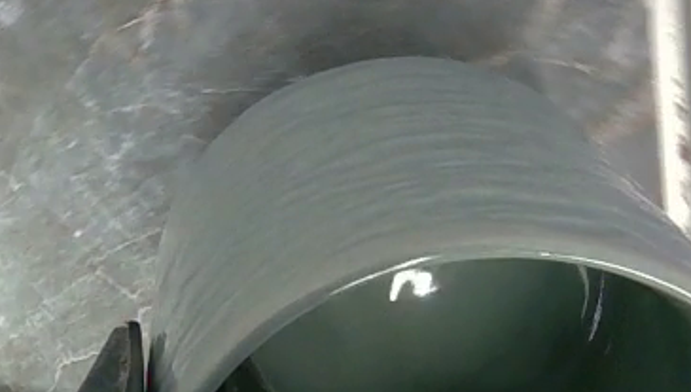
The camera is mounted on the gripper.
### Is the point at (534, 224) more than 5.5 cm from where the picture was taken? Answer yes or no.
Yes.

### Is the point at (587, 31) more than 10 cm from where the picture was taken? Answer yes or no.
Yes.

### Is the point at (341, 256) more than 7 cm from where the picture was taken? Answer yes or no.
Yes.

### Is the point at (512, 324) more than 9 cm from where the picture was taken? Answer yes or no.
Yes.

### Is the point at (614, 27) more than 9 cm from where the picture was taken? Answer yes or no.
Yes.

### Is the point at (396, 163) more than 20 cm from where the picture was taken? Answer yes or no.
No.

